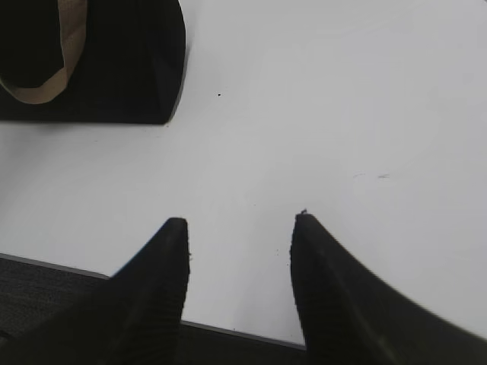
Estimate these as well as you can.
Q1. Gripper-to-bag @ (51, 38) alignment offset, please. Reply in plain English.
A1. Pointing the fingers straight at the bag @ (51, 38) calls for a shift of 0.182 metres to the left and 0.037 metres up.

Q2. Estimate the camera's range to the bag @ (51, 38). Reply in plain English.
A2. The camera is separated from the bag @ (51, 38) by 0.373 metres.

